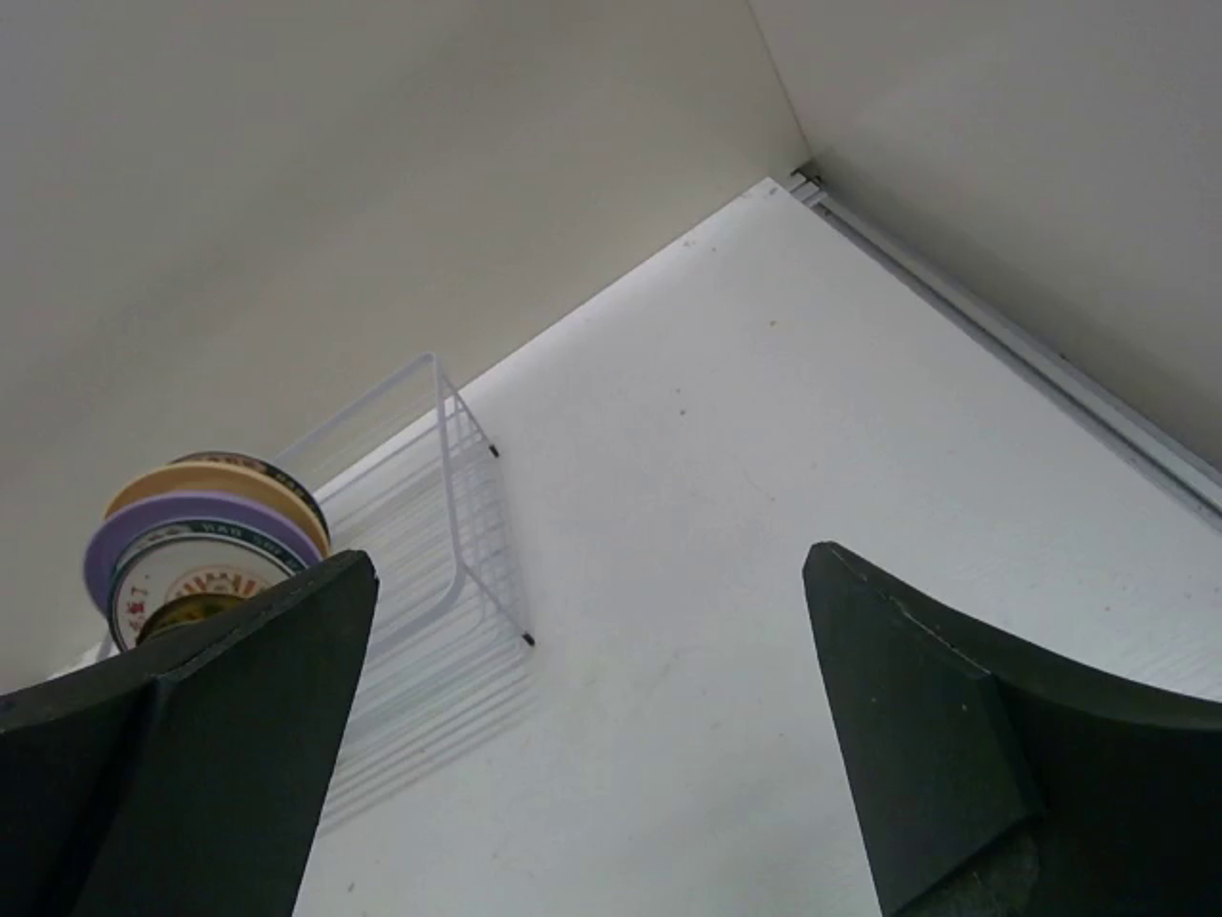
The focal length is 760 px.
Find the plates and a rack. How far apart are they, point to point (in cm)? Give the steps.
Plates: pixel (193, 545), depth ≈ 61.6 cm
Rack: pixel (436, 501), depth ≈ 73.0 cm
Difference in the image plane ≈ 17.7 cm
Depth difference = 73.0 - 61.6 = 11.4 cm
Distance = sqrt(difference in the image plane^2 + depth difference^2) = sqrt(17.7^2 + 11.4^2) = 21.1 cm
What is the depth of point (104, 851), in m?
0.072
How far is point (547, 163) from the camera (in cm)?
74.1
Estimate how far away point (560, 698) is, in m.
0.514
